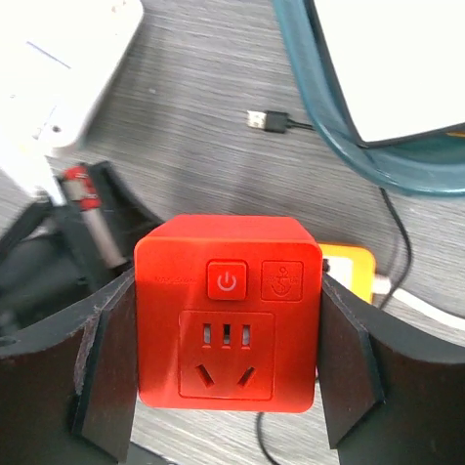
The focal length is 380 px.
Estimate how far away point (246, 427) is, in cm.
29.6
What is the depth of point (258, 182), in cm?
28.9
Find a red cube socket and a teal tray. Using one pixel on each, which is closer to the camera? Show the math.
Red cube socket: pixel (229, 285), depth ≈ 11.8 cm
Teal tray: pixel (442, 165), depth ≈ 18.1 cm
Compare the depths: 11.8 < 18.1
Answer: red cube socket
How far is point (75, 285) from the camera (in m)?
0.17
